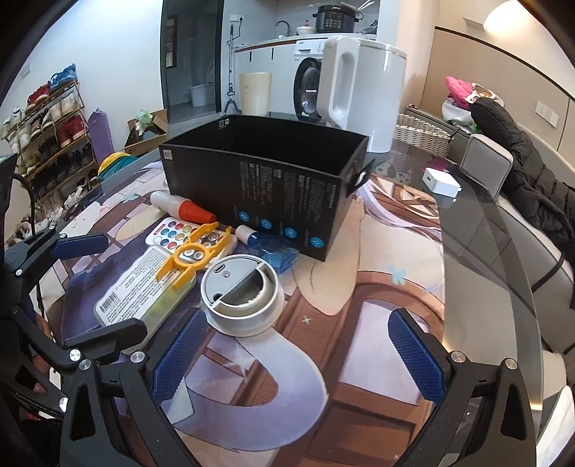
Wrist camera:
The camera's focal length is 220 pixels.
> Depth check: is the white kettle near (359, 90) in front of the orange cap near (183, 208) from the camera's point of view? (yes/no)
no
> depth from camera for the open black box near (262, 180)
In mm, please. A rough figure will do. Just the number.
145
> Which object, the white label near (140, 291) or the paint palette near (173, 234), has more distance to the camera?
paint palette
> Estimate depth: the white charger near (440, 183). In mm, please. A rough figure will do. Just the number.
279
> Depth of the point at (459, 271) from the viewer? In mm, please. A rough figure will do. Just the number.
179
> Where along the depth axis is the point at (468, 280), counting from the camera? In mm, please. A rough figure will do. Just the number.
173
> Quick one: the point at (324, 144) or the point at (283, 382), which is farther out from the camera?
point at (324, 144)
> Checking: how far is the white kettle near (359, 90) from the orange cap near (183, 208)? In mm, please. A rough figure will do. Just the number.
341
